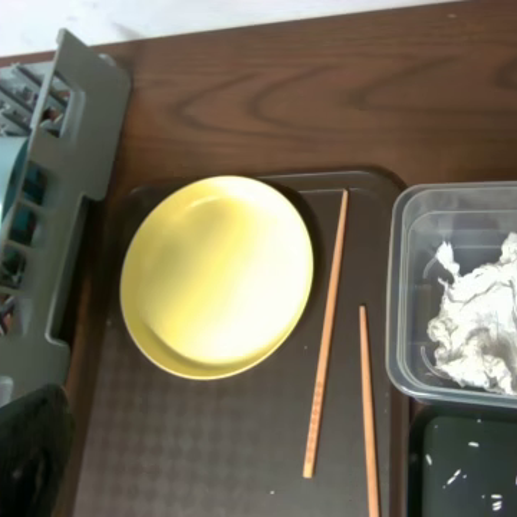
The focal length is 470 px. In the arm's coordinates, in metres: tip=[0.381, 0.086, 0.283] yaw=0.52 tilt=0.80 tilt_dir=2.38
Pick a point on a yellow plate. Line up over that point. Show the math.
Yellow plate: at (219, 259)
Going straight down, the gripper lands at: (401, 420)
Offset right in the image ≈ -0.159 m
Offset up in the image ≈ 0.142 m
Image right, in the arm's axes = (cos(yaw), sin(yaw)) = (cos(0.52), sin(0.52)) = (0.868, 0.497)
Image up, in the arm's axes = (-sin(yaw), cos(yaw)) = (-0.497, 0.868)
Move = offset right × image right + offset up × image up = -0.159 × (0.868, 0.497) + 0.142 × (-0.497, 0.868) = (-0.209, 0.044) m
New position = tip + move = (0.381, 0.086) + (-0.209, 0.044) = (0.172, 0.130) m
Distance to move = √((-0.209)² + 0.044²) = 0.214 m
Lined up to begin with (within 0.02 m)? 0.214 ≥ 0.02, so no
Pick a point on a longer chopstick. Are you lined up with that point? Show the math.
Longer chopstick: at (343, 213)
Going straight down, the gripper lands at: (401, 420)
Offset right in the image ≈ -0.039 m
Offset up in the image ≈ 0.173 m
Image right, in the arm's axes = (cos(yaw), sin(yaw)) = (cos(0.52), sin(0.52)) = (0.868, 0.497)
Image up, in the arm's axes = (-sin(yaw), cos(yaw)) = (-0.497, 0.868)
Move = offset right × image right + offset up × image up = -0.039 × (0.868, 0.497) + 0.173 × (-0.497, 0.868) = (-0.120, 0.131) m
New position = tip + move = (0.381, 0.086) + (-0.120, 0.131) = (0.261, 0.217) m
Distance to move = √((-0.120)² + 0.131²) = 0.178 m
Lined up (within 0.02 m)? 0.178 ≥ 0.02, so no
